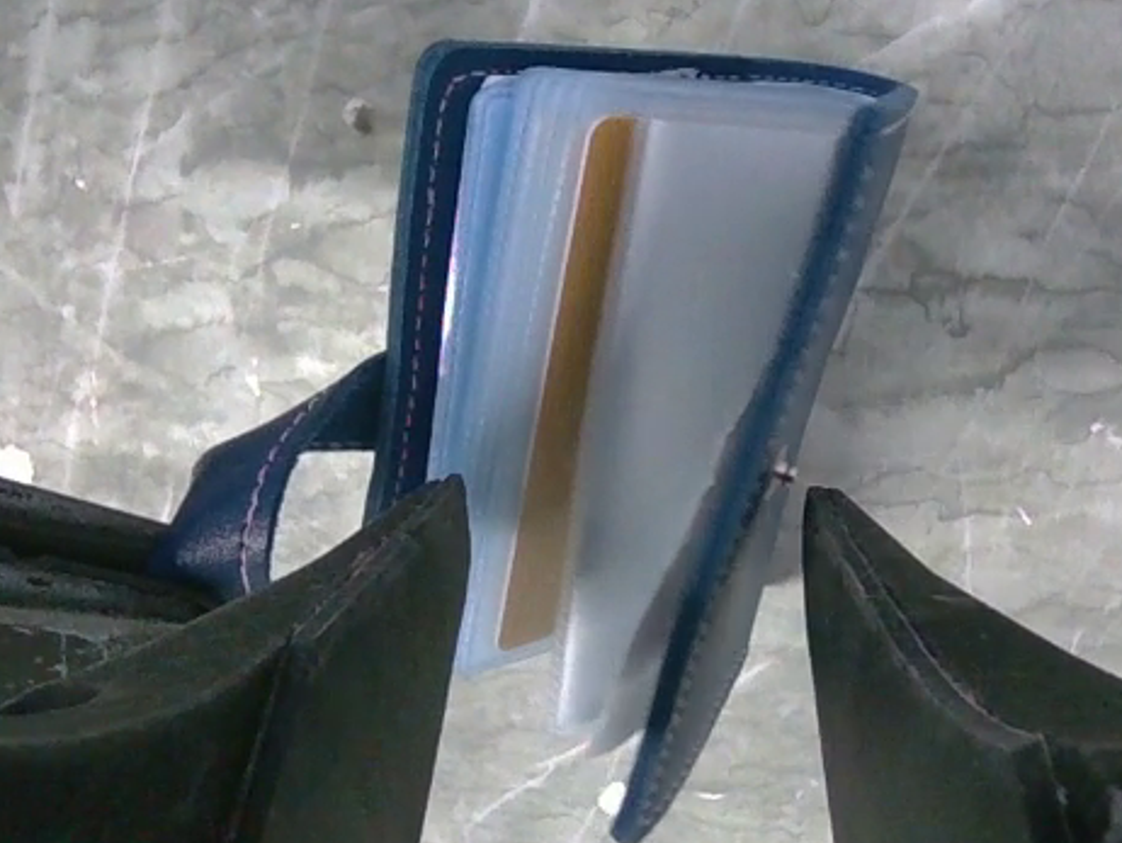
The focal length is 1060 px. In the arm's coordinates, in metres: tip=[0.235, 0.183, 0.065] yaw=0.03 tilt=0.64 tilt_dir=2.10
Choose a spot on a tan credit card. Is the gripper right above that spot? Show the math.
Tan credit card: at (535, 586)
Where the gripper would land: (631, 506)
Error right in the image: about -0.012 m
Error up in the image: about -0.012 m
Image right, in the arm's axes = (cos(yaw), sin(yaw)) = (cos(0.03), sin(0.03)) = (1.000, 0.030)
Image up, in the arm's axes = (-sin(yaw), cos(yaw)) = (-0.030, 1.000)
Move = error right * image right + error up * image up = -0.012 * (1.000, 0.030) + (-0.012) * (-0.030, 1.000) = (-0.012, -0.012) m
New position = tip + move = (0.235, 0.183) + (-0.012, -0.012) = (0.223, 0.171) m
Length of the move = sqrt((-0.012)^2 + (-0.012)^2) = 0.017 m
Lined up (within 0.02 m)? 0.017 < 0.02, so yes
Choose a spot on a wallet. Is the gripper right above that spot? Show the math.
Wallet: at (642, 185)
Where the gripper would land: (631, 506)
Error right in the image: about 0.006 m
Error up in the image: about 0.046 m
Image right, in the arm's axes = (cos(yaw), sin(yaw)) = (cos(0.03), sin(0.03)) = (1.000, 0.030)
Image up, in the arm's axes = (-sin(yaw), cos(yaw)) = (-0.030, 1.000)
Move = error right * image right + error up * image up = 0.006 * (1.000, 0.030) + 0.046 * (-0.030, 1.000) = (0.005, 0.046) m
New position = tip + move = (0.235, 0.183) + (0.005, 0.046) = (0.240, 0.229) m
Length of the move = sqrt(0.005^2 + 0.046^2) = 0.046 m
Lined up (within 0.02 m)? 0.046 >= 0.02, so no
